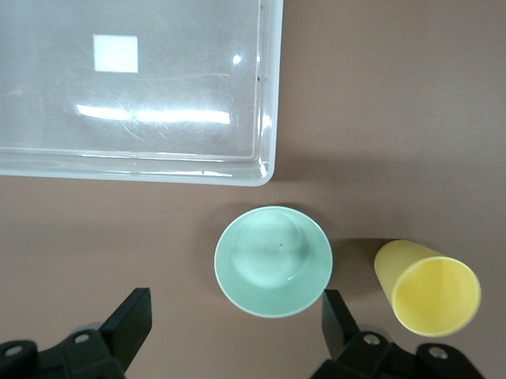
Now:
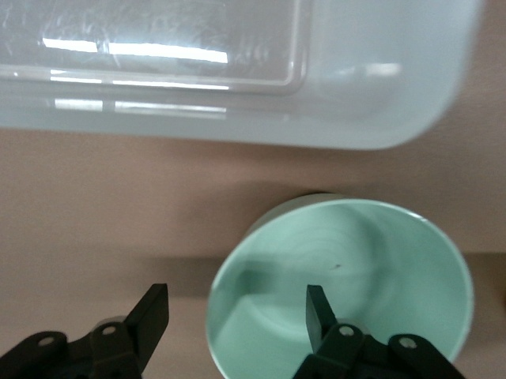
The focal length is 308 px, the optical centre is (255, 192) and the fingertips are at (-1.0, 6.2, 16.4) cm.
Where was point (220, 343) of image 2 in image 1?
[223, 283]
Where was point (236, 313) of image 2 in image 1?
[230, 268]
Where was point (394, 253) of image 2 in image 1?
[307, 237]
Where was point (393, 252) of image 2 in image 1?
[307, 236]
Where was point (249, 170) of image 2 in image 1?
[234, 196]
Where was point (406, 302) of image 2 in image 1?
[315, 262]
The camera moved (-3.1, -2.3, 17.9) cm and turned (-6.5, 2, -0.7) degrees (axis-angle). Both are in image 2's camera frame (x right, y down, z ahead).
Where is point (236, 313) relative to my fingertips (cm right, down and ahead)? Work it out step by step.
In image 1: (230, 268)
Lens distortion: small
Corrected for the turn = (230, 268) rotated by (6.5, -2, 0.7) degrees = (219, 232)
Shift in y = 232 - 313 = -81 px
Pixels from centre = 232 - 192 = 40 px
Depth = (focal length * move down - pixels from centre * move ahead) / shift = (308 * (-2.3) - 40 * 17.9) / (-81) = (-708.4 - 716) / (-81) = -1424.4 / (-81) = 17.6 cm
Right of the camera = (x - centre x) * depth / focal length = (236 - 255) * 17.6 / 308 = -1.1 cm
Down from the camera = (y - centre y) * depth / focal length = (313 - 192) * 17.6 / 308 = 6.9 cm
Offset = (right, down, depth) - fingertips = (-1.1, 6.9, 17.6) - (-1.0, 6.2, 16.4) = (-0.1, 0.7, 1.2) cm
Between the fingers? maybe
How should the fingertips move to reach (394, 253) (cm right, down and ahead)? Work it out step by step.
In image 1: (307, 237)
Lens distortion: small
Corrected for the turn = (307, 237) rotated by (6.5, -2, 0.7) degrees = (295, 202)
Shift in x = 295 - 394 = -99 px
Pixels from centre = 295 - 255 = 40 px
Depth = (focal length * move right - pixels from centre * move ahead) / shift = (308 * (-3.1) - 40 * 17.9) / (-99) = (-954.8 - 716) / (-99) = -1670.8 / (-99) = 16.9 cm
Right of the camera = (x - centre x) * depth / focal length = (394 - 255) * 16.9 / 308 = 7.6 cm
Down from the camera = (y - centre y) * depth / focal length = (253 - 192) * 16.9 / 308 = 3.3 cm
Offset = (right, down, depth) - fingertips = (7.6, 3.3, 16.9) - (-1.0, 6.2, 16.4) = (8.6, -2.9, 0.5) cm
Between the fingers? no
